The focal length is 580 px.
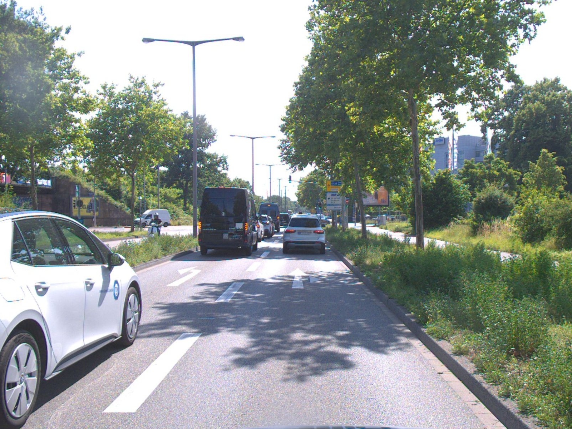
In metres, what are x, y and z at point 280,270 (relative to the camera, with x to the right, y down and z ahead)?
(-0.16, 1.55, 16.93)

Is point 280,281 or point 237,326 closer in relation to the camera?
point 237,326

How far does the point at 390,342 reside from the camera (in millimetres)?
7207

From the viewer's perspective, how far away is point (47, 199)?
7941 centimetres

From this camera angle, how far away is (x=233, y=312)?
946 cm

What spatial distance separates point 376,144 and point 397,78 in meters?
14.3

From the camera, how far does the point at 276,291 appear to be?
12.1 m

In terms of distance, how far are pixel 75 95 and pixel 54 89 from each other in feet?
5.76

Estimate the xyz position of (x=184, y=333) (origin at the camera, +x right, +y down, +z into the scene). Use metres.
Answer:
(-1.34, 1.50, 7.71)

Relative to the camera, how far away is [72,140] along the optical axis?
113ft

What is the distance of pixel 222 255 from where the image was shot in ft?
74.3

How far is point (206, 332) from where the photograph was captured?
7767 millimetres

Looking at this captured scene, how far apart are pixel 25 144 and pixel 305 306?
2250 centimetres

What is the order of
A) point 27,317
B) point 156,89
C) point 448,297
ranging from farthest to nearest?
point 156,89
point 448,297
point 27,317

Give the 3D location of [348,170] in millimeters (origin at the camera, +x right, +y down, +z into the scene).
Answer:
(3912, -2611, 36045)

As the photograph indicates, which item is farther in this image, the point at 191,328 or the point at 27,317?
the point at 191,328

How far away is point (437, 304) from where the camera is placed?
25.2 feet

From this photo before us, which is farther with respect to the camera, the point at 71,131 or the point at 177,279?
the point at 71,131

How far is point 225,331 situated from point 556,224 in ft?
65.8

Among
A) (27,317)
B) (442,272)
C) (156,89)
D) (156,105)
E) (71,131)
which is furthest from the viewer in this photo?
(156,89)

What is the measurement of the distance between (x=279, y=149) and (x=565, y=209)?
132ft

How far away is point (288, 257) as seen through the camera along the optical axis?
2193cm

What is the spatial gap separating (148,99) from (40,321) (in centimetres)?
4845
